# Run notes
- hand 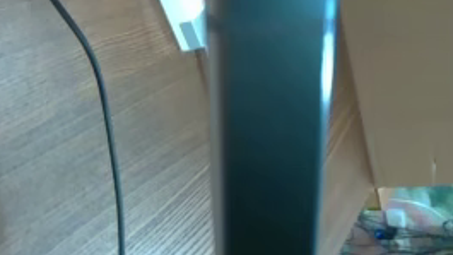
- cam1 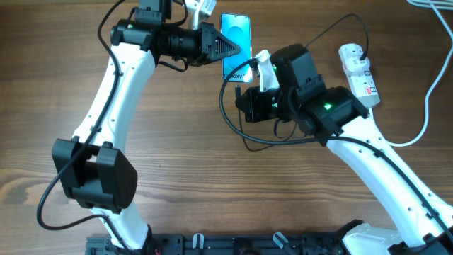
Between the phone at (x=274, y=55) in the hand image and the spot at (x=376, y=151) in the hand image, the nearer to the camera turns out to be the phone at (x=274, y=55) in the hand image.
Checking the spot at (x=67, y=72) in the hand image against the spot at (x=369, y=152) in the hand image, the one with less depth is the spot at (x=67, y=72) in the hand image.
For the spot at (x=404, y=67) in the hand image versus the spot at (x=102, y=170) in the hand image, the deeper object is the spot at (x=404, y=67) in the hand image.
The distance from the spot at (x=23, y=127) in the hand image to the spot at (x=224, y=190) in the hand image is 36 cm.
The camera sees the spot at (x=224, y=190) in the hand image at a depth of 5 cm.
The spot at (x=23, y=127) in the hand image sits 38 cm from the camera.
